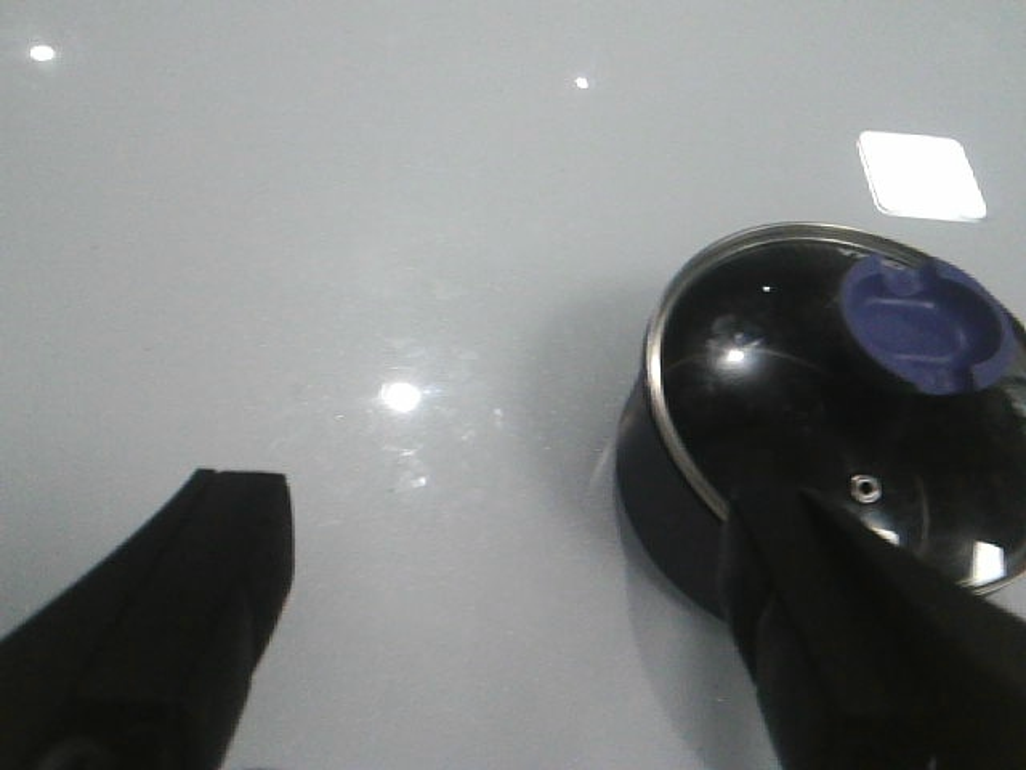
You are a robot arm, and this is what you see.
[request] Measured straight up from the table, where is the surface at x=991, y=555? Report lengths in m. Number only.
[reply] 0.089
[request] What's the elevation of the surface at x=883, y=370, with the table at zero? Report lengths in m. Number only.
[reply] 0.136
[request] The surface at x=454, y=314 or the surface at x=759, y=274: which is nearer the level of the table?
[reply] surface at x=454, y=314
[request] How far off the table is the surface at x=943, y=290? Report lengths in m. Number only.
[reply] 0.136
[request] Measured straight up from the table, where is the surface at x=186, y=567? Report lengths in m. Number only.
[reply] 0.263
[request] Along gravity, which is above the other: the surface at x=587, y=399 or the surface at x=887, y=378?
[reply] surface at x=887, y=378
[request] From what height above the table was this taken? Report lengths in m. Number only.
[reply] 0.351
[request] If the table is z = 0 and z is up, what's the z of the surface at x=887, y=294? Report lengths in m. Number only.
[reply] 0.136
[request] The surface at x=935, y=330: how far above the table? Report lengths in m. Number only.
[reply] 0.135
